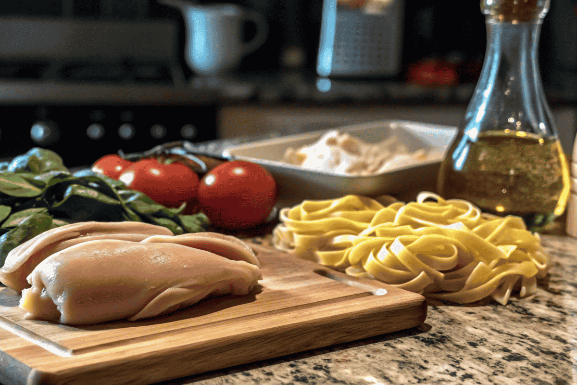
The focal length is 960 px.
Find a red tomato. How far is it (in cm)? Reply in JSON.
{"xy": [162, 181], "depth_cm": 89.4}
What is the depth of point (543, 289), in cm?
77.3
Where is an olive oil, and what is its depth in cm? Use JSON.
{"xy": [508, 175], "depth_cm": 84.9}
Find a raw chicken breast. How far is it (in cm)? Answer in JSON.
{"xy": [129, 281], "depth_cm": 66.7}
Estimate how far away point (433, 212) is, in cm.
82.3
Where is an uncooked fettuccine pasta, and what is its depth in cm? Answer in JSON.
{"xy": [418, 245], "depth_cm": 75.3}
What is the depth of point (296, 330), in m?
0.66
